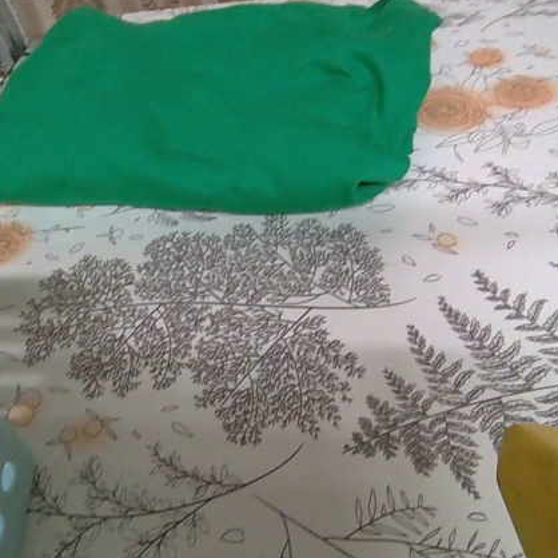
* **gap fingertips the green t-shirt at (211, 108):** 182 millimetres.
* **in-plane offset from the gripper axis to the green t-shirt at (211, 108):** 11 millimetres to the left / 31 millimetres up.
